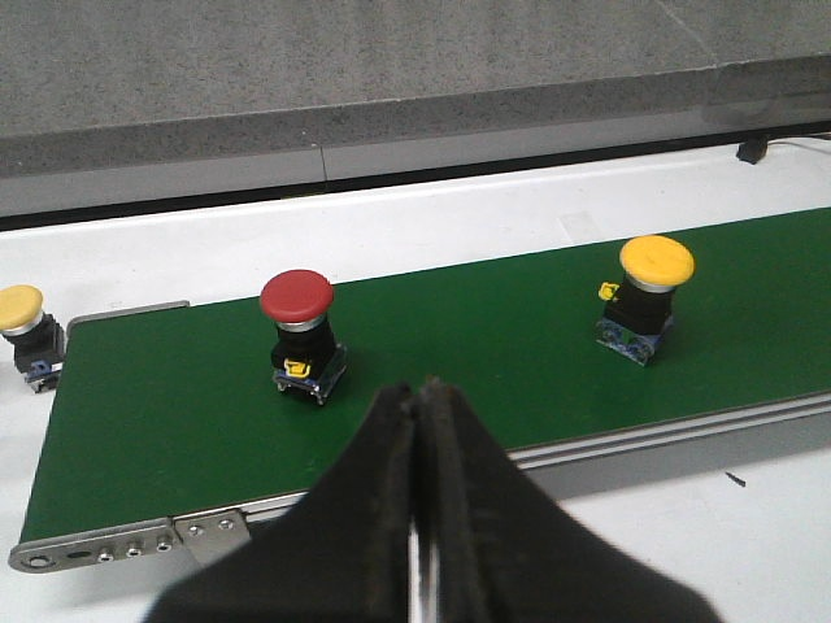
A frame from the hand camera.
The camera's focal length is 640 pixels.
Is the breadth of the red button at (299, 295) smaller than 0.02 m? (yes/no)
=> no
width of the yellow button at (656, 260)?
=> 0.038 m
